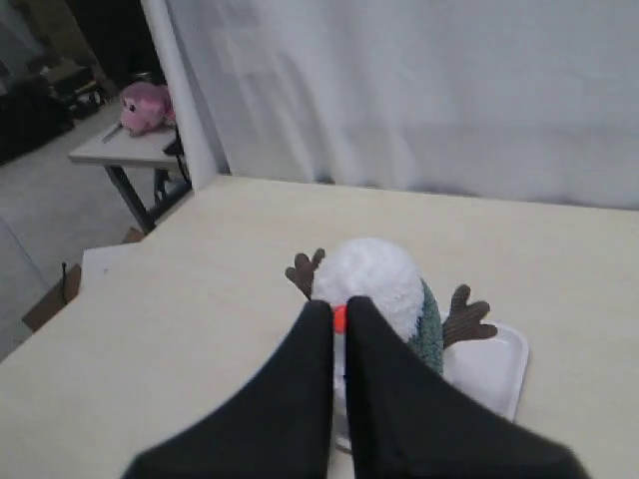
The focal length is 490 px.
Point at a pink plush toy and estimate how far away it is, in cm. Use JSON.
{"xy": [146, 107], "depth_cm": 125.4}
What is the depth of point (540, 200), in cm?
74.7
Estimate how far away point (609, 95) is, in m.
0.610
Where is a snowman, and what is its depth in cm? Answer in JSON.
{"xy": [375, 279], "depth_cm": 41.1}
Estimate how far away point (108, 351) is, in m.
0.679
